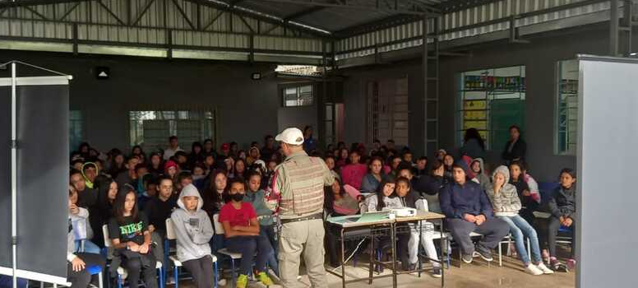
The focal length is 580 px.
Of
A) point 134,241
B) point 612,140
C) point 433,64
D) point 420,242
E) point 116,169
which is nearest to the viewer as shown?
point 612,140

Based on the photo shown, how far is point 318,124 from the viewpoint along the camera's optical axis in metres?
16.1

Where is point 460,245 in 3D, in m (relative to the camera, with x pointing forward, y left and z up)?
(6.66, -1.62, -1.17)

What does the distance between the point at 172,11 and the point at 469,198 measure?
366 inches

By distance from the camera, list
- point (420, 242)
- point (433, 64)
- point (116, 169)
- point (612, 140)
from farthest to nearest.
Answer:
point (433, 64), point (116, 169), point (420, 242), point (612, 140)

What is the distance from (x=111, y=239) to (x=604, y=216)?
3.86m

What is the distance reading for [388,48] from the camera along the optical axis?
534 inches

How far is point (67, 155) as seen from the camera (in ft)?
11.3

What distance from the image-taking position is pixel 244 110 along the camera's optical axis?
49.3ft

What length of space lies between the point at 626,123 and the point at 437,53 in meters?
8.04

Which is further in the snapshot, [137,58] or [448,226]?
[137,58]

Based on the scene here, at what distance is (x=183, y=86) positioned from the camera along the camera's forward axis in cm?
1423

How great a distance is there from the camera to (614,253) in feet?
11.4

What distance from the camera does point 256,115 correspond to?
49.9 ft

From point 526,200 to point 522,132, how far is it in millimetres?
3270

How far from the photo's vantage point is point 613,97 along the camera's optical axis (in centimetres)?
339

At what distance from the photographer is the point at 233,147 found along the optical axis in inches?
507

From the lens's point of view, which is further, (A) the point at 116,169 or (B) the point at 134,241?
(A) the point at 116,169

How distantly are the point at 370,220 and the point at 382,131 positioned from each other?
924 cm

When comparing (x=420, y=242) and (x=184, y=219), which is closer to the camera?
(x=184, y=219)

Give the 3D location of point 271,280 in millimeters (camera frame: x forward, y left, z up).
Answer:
(5992, 488, -1407)

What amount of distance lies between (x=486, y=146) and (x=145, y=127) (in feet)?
25.7

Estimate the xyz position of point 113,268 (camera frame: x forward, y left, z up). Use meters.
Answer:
(5.02, 1.78, -1.08)
